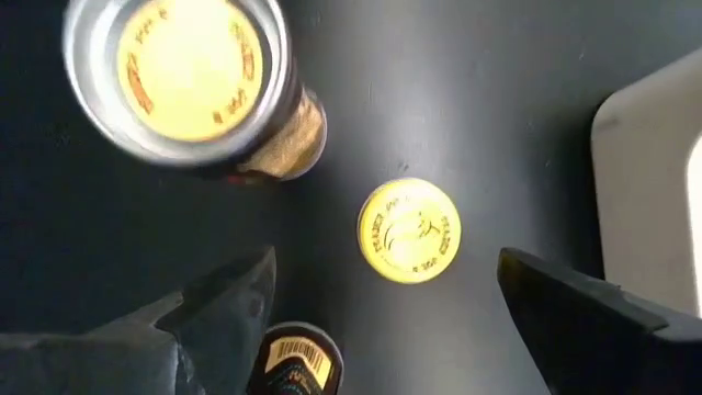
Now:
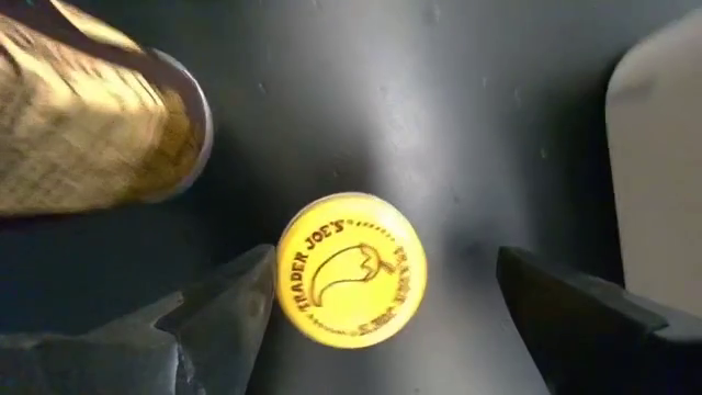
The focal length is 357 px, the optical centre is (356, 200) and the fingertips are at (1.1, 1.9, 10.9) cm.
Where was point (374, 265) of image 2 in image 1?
[426, 227]
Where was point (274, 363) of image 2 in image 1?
[347, 293]
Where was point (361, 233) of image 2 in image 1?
[419, 204]
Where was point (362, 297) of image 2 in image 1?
[416, 248]
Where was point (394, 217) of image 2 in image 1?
[441, 196]
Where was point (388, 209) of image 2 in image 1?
[436, 190]
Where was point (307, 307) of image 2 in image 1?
[380, 250]
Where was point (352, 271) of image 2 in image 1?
[411, 230]
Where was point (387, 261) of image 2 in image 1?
[436, 225]
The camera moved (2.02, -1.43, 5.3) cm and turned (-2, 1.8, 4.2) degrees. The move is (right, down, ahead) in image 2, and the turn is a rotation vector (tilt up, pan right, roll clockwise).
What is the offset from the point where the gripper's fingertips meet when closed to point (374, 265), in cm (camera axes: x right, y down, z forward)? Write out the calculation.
In image 1: (426, 227)
Lens distortion: small
Corrected for the turn = (426, 227) rotated by (2, -1.8, -4.2) degrees = (416, 210)
Disparity in y = 210 - 265 = -55 px
Pixels from centre = 210 - 200 = 10 px
Depth = (focal length · move down - pixels from centre · move ahead) / disparity = (357 · (-1.43) - 10 · 5.3) / (-55) = (-510.51 - 53) / (-55) = -563.51 / (-55) = 10.2 cm
Right of the camera = (x - centre x) · depth / focal length = (374 - 356) · 10.2 / 357 = 0.5 cm
Down from the camera = (y - centre y) · depth / focal length = (265 - 200) · 10.2 / 357 = 1.9 cm
From the fingertips = (right, down, depth) - fingertips = (0.5, 1.9, 10.2) - (1.1, 1.9, 10.9) = (-0.6, 0.0, -0.7) cm
Between the fingers? yes
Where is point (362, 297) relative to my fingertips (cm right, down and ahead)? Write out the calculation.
In image 1: (416, 248)
Lens distortion: small
Corrected for the turn = (416, 248) rotated by (2, -1.8, -4.2) degrees = (407, 231)
Disparity in y = 231 - 297 = -66 px
Pixels from centre = 231 - 200 = 31 px
Depth = (focal length · move down - pixels from centre · move ahead) / disparity = (357 · (-1.43) - 31 · 5.3) / (-66) = (-510.51 - 164.3) / (-66) = -674.81 / (-66) = 10.2 cm
Right of the camera = (x - centre x) · depth / focal length = (362 - 356) · 10.2 / 357 = 0.2 cm
Down from the camera = (y - centre y) · depth / focal length = (297 - 200) · 10.2 / 357 = 2.8 cm
From the fingertips = (right, down, depth) - fingertips = (0.2, 2.8, 10.2) - (1.1, 1.9, 10.9) = (-0.9, 0.9, -0.7) cm
Between the fingers? yes
